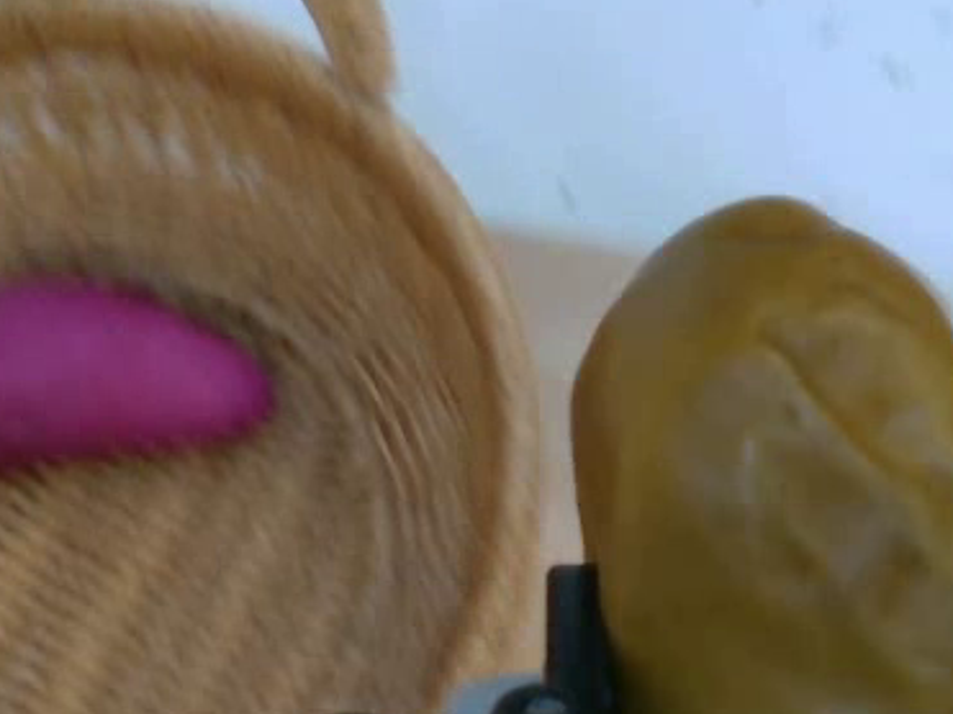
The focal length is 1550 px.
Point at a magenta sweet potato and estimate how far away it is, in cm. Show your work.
Location: (47, 376)
Edge pixels: (36, 279), (63, 462)
Size in pixels = √((63 - 36)² + (462 - 279)²) = 185 px
Actual size ≈ 4.9 cm
Depth = focal length · actual size / size in pixels = 1550 · 4.9 / 185 = 41.1 cm
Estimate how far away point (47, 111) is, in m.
0.428
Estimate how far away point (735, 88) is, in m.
0.483
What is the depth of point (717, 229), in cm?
17.4
